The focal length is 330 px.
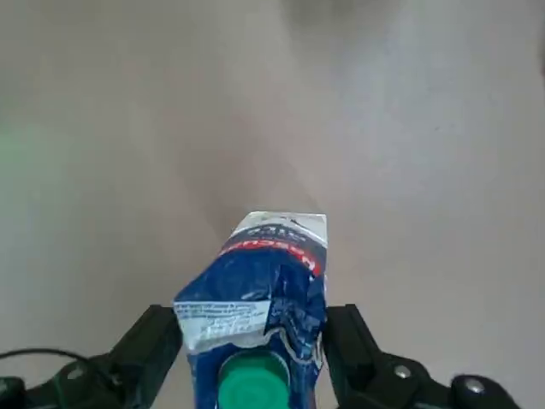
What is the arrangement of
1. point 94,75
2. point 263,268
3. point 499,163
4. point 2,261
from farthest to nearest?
point 2,261 → point 94,75 → point 499,163 → point 263,268

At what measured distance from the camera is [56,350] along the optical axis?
370 millimetres

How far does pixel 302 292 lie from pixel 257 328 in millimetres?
24

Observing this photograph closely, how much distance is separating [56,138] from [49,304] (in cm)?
18.2

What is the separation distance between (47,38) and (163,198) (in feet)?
0.633

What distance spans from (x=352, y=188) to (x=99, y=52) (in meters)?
0.278

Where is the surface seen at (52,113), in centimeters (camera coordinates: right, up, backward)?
(-22.3, 9.2, -33.5)

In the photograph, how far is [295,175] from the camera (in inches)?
12.55

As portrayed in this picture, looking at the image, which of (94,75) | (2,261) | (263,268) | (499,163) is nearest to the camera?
(263,268)

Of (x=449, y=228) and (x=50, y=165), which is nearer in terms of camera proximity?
(x=449, y=228)

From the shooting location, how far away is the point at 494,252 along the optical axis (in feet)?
1.012

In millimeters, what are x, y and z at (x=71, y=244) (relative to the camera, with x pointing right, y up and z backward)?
(-214, -42, -352)

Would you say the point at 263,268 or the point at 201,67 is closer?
the point at 263,268

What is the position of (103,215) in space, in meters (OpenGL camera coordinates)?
(-0.176, -0.011, -0.344)

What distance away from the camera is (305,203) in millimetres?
321

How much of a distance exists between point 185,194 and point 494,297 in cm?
31.8

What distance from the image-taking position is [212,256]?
33.7 centimetres

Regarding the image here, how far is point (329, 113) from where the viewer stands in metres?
0.308

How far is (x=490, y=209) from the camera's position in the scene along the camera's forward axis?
0.998ft

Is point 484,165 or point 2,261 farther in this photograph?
point 2,261

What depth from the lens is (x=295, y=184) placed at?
12.59 inches

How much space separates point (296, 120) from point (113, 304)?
27.3 centimetres

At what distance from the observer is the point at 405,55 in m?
0.295
